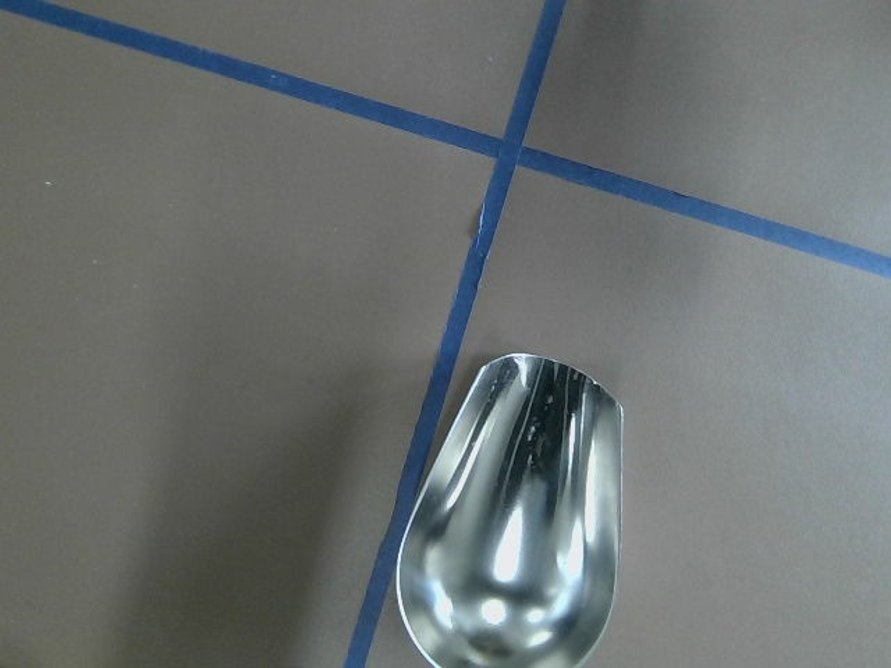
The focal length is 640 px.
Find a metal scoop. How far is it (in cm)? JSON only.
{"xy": [515, 529], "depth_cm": 30.1}
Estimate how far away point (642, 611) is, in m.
0.33
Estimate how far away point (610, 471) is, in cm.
30.8
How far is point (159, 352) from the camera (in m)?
0.32
